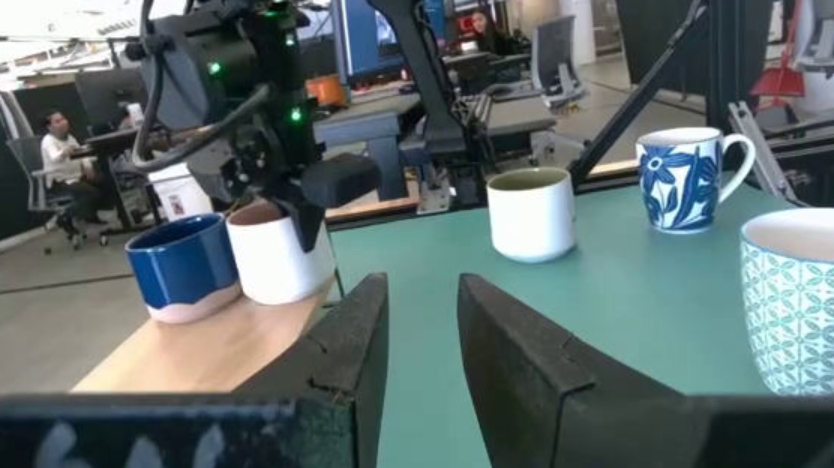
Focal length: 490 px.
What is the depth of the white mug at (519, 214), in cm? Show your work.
True size: about 9.4 cm
Edges: (490, 216), (574, 213)
Apparent size = sqrt((574 - 490)^2 + (216 - 213)^2) = 84 px
Distance from the camera = focal length * true size / apparent size = 490 * 9.4 / 84 = 54.8 cm
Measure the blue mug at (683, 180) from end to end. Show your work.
True size: about 12.8 cm
Edges: (640, 186), (748, 173)
Apparent size = sqrt((748 - 640)^2 + (186 - 173)^2) = 109 px
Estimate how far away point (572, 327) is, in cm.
42.4
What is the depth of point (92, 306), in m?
3.148
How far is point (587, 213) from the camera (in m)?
0.658
